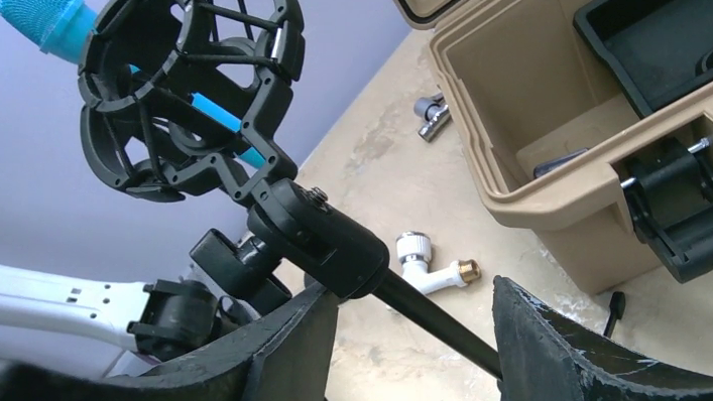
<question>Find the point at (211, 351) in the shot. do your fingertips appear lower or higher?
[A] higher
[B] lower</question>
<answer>[A]</answer>
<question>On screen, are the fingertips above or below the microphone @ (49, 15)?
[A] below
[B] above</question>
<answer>[A]</answer>
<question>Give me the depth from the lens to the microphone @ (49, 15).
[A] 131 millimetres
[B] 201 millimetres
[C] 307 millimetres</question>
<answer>[C]</answer>
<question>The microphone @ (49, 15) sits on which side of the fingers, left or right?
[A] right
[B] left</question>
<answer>[B]</answer>
